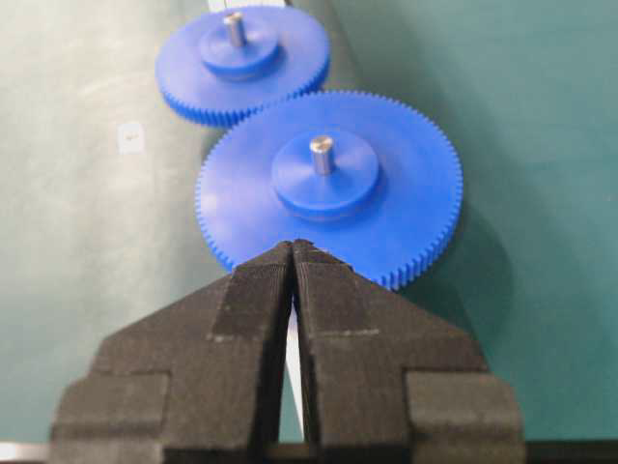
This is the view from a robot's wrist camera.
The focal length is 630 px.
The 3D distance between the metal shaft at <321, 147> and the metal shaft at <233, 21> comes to 126 mm.
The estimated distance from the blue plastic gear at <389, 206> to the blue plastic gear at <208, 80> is 156 mm.
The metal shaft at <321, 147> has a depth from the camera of 325 mm.
